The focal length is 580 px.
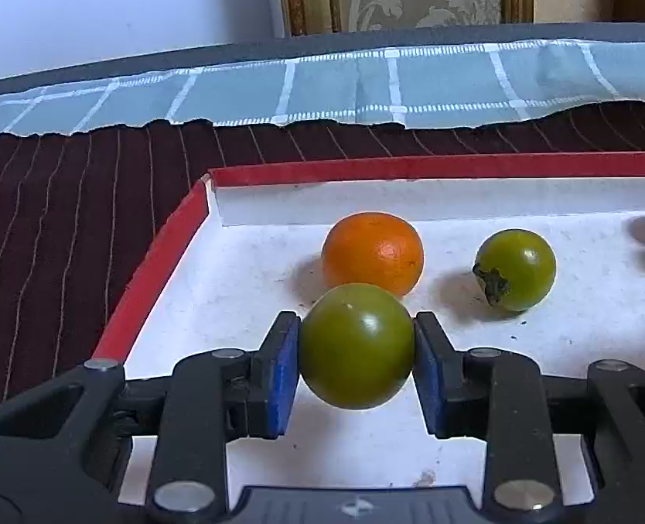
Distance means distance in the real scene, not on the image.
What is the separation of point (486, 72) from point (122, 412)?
434mm

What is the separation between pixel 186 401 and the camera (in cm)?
9.0

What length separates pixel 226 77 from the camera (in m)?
0.49

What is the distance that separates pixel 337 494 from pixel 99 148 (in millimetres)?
395

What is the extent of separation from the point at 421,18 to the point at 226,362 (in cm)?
81.9

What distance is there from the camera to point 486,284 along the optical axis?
225mm

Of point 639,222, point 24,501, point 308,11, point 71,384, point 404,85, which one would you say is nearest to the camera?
point 24,501

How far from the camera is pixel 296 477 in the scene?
187 mm

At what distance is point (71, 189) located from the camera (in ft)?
1.17

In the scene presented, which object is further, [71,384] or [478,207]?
[478,207]

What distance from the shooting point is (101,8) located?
2.531ft

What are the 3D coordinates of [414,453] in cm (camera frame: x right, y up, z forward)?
(3.1, -6.6, 19.0)

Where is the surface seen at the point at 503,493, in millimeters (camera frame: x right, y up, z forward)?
(21, -28, 63)

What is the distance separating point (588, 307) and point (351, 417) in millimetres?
111

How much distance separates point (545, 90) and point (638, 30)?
215 millimetres

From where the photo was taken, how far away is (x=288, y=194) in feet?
0.95

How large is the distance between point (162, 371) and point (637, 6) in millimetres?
1035

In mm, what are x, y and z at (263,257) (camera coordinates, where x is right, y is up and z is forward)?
(-29, 2, 282)

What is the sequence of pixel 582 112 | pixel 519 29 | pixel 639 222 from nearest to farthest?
pixel 639 222, pixel 582 112, pixel 519 29

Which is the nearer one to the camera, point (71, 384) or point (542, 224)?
point (71, 384)

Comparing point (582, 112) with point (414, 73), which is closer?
point (582, 112)

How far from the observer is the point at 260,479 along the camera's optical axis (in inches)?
7.40

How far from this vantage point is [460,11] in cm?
82.4
